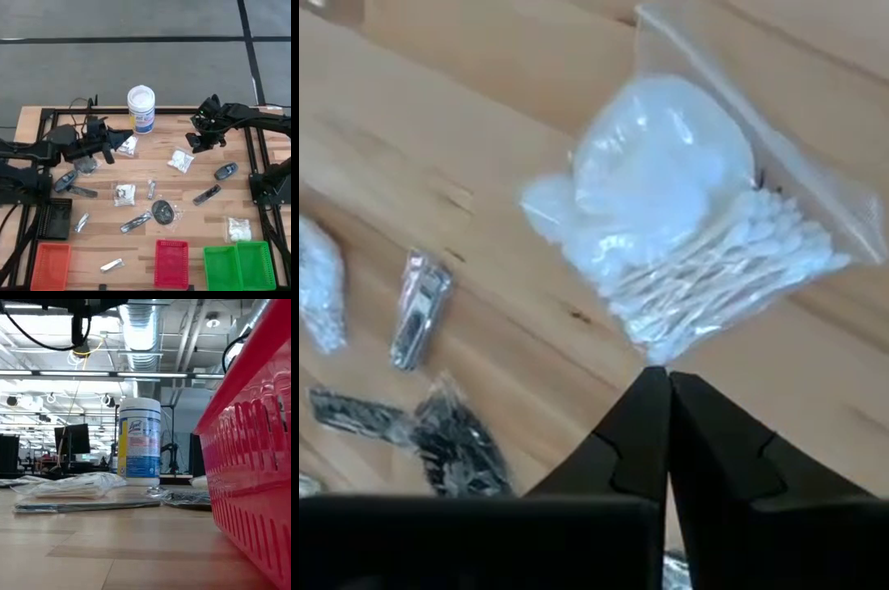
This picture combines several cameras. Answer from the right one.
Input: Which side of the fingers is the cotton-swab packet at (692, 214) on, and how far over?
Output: right 1.3 cm
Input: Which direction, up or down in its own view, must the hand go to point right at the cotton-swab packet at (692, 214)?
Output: up
